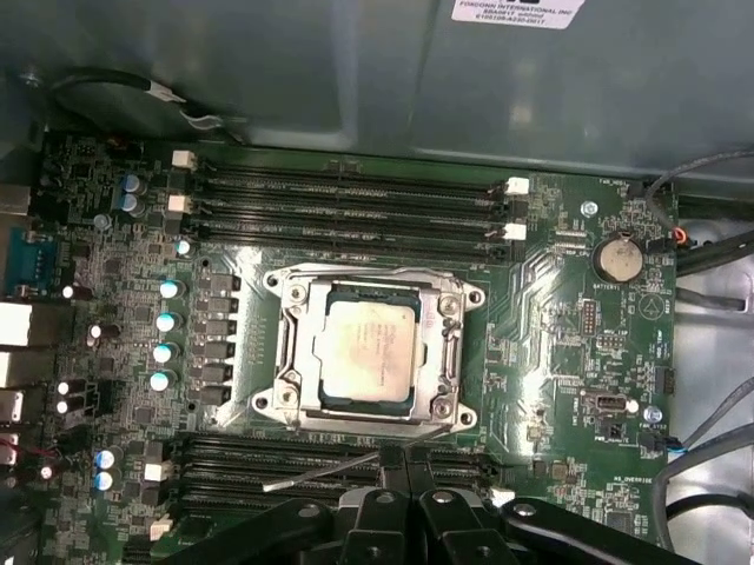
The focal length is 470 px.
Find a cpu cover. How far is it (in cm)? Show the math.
Pixel: (375, 284)
Edges: (278, 344), (461, 356)
Apparent size = √((461 − 278)² + (356 − 344)²) = 183 px
True size ≈ 8.2 cm
Distance = focal length × true size ÷ apparent size = 470 × 8.2 ÷ 183 = 21.1 cm
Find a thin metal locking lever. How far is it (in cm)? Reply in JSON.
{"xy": [319, 472], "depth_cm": 20.9}
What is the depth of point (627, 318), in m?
0.219
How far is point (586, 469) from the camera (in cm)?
21.5
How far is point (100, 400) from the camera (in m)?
0.207
